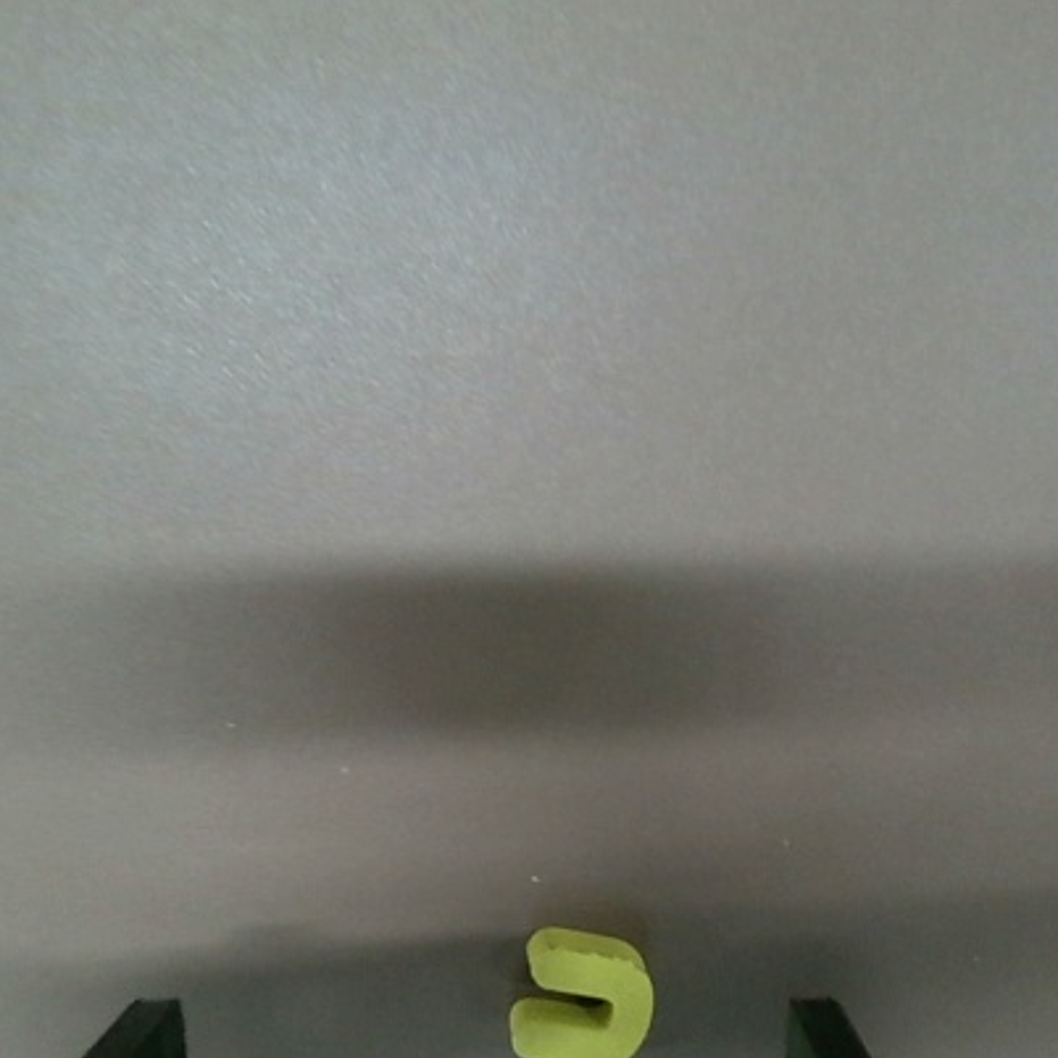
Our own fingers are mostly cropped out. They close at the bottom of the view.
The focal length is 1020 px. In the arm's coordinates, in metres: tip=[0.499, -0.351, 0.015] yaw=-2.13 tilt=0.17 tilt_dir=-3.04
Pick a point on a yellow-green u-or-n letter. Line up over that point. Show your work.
Yellow-green u-or-n letter: at (580, 1001)
Spot straight below the gripper: (483, 943)
Offset right in the picture ≈ 0.017 m
Offset up in the picture ≈ -0.013 m
Picture right, in the arm's axes = (cos(yaw), sin(yaw)) = (cos(-2.13), sin(-2.13)) = (-0.531, -0.848)
Picture up, in the arm's axes = (-sin(yaw), cos(yaw)) = (0.848, -0.531)
Move = offset right × picture right + offset up × picture up = 0.017 × (-0.531, -0.848) + (-0.013) × (0.848, -0.531) = (-0.020, -0.008) m
Goal = tip + move = (0.499, -0.351) + (-0.020, -0.008) = (0.479, -0.359) m
Length of the move = √((-0.020)² + (-0.008)²) = 0.022 m
Lined up before the move (within 0.02 m)? 0.022 ≥ 0.02, so no
